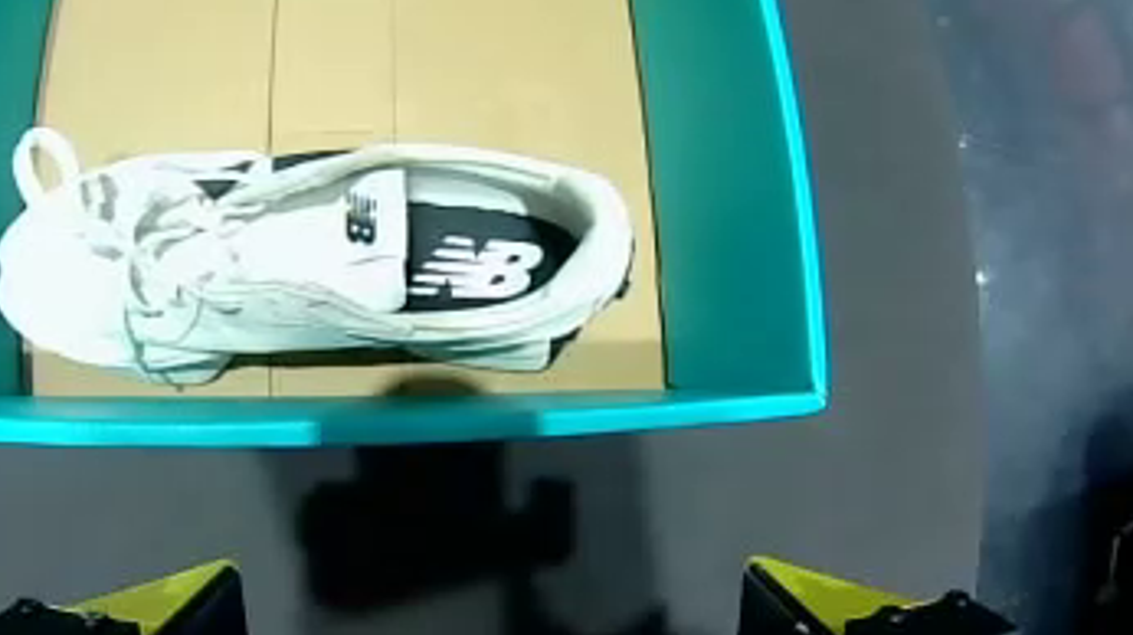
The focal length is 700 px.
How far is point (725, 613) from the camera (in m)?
0.37
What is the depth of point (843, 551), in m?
0.39
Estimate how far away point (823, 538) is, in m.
0.39
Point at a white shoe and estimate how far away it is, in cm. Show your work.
Position in the image: (286, 266)
Edges: (310, 354), (318, 154)
Apparent span = sqrt((318 - 310)**2 + (354 - 154)**2) = 200 px
Physical span ~ 7.3 cm
Distance = focal length * physical span / apparent span = 700 * 7.3 / 200 = 25.6 cm
